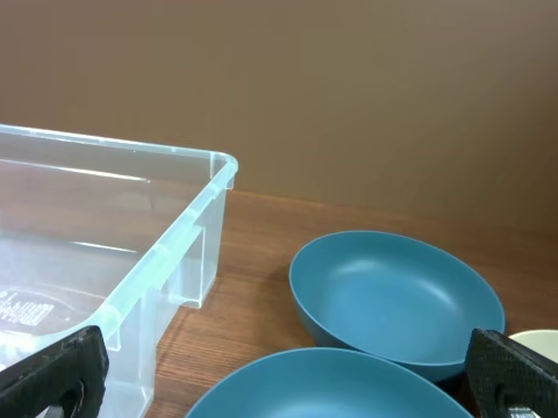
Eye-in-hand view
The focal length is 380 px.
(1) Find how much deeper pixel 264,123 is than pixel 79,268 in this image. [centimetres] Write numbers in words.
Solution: seventeen centimetres
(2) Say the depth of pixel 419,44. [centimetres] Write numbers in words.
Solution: fifty-one centimetres
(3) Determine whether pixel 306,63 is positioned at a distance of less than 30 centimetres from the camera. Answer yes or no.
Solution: no
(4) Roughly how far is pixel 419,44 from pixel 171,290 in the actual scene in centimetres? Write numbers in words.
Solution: forty-five centimetres
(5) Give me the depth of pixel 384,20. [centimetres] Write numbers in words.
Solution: fifty centimetres
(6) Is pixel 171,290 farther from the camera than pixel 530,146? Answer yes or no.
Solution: no
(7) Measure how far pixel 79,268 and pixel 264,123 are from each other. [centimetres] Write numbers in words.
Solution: thirty-three centimetres
